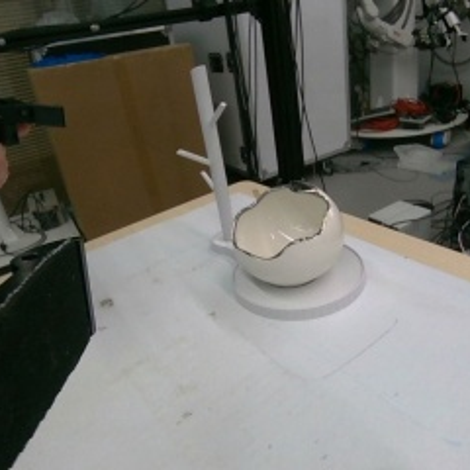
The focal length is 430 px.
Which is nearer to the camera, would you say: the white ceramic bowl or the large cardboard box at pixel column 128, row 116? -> the white ceramic bowl
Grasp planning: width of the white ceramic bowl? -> approx. 0.12 m
